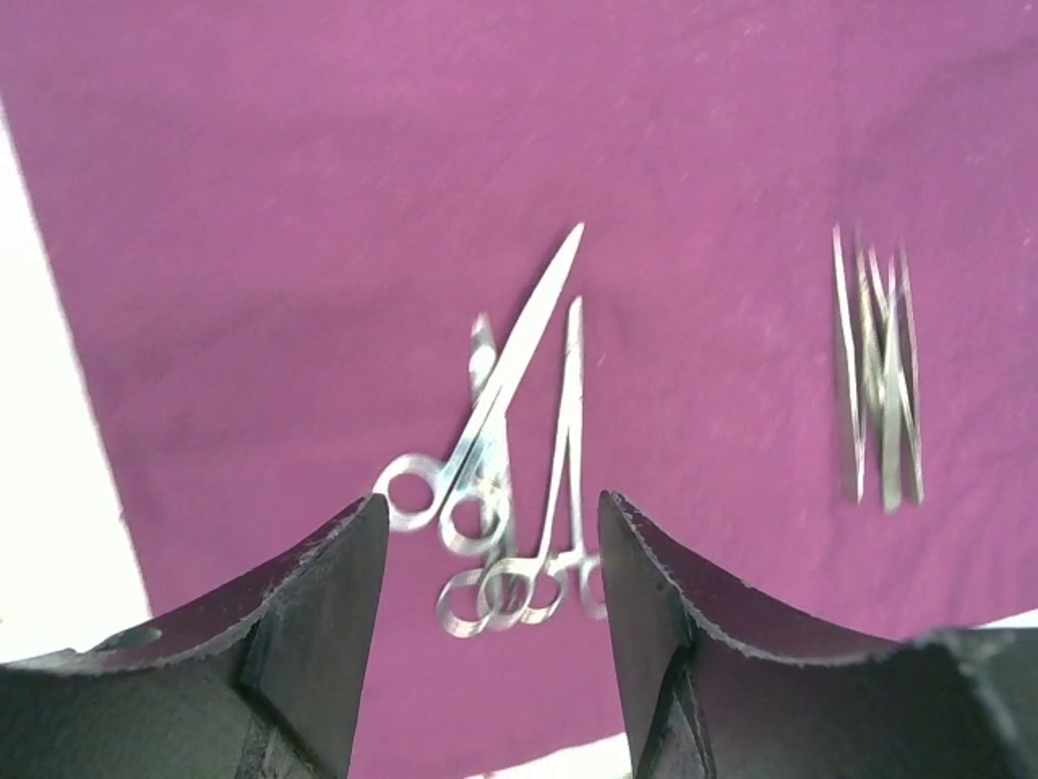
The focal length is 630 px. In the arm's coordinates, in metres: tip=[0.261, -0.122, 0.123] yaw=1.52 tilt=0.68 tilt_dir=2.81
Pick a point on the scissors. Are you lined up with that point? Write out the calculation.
Scissors: pixel (451, 479)
Where the gripper would land if it went straight down: (445, 405)
Gap right in the image ≈ 0.003 m
Gap up in the image ≈ -0.031 m
Image right, in the arm's axes = (cos(yaw), sin(yaw)) = (cos(1.52), sin(1.52)) = (0.051, 0.999)
Image up, in the arm's axes = (-sin(yaw), cos(yaw)) = (-0.999, 0.051)
Move = gap right × image right + gap up × image up = 0.003 × (0.051, 0.999) + (-0.031) × (-0.999, 0.051) = (0.031, 0.001) m
Target = tip + move = (0.261, -0.122) + (0.031, 0.001) = (0.292, -0.121) m
Length of the move = √(0.031² + 0.001²) = 0.031 m
Lined up (within 0.02 m)? 0.031 ≥ 0.02, so no
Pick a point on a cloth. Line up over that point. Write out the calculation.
Cloth: pixel (286, 198)
Where the gripper would land if it went straight down: (445, 405)
Gap right in the image ≈ -0.055 m
Gap up in the image ≈ 0.078 m
Image right, in the arm's axes = (cos(yaw), sin(yaw)) = (cos(1.52), sin(1.52)) = (0.051, 0.999)
Image up, in the arm's axes = (-sin(yaw), cos(yaw)) = (-0.999, 0.051)
Move = gap right × image right + gap up × image up = -0.055 × (0.051, 0.999) + 0.078 × (-0.999, 0.051) = (-0.081, -0.051) m
Target = tip + move = (0.261, -0.122) + (-0.081, -0.051) = (0.180, -0.173) m
Length of the move = √((-0.081)² + (-0.051)²) = 0.096 m
Already lined up (within 0.02 m)? 0.096 ≥ 0.02, so no
